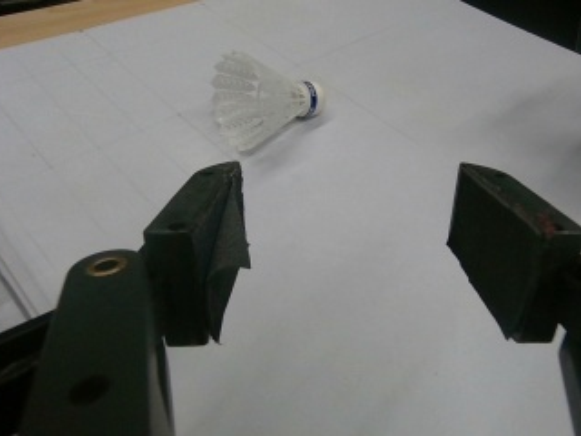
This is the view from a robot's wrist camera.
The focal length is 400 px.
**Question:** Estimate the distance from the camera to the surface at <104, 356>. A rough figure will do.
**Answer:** 0.06 metres

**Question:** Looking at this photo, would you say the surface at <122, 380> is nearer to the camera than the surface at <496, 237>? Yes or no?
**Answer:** yes

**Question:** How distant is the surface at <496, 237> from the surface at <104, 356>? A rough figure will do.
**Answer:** 0.08 metres

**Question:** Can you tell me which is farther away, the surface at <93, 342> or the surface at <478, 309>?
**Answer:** the surface at <478, 309>

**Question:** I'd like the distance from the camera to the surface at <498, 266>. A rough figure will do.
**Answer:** 0.09 metres

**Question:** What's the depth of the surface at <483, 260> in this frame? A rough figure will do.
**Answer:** 0.09 metres

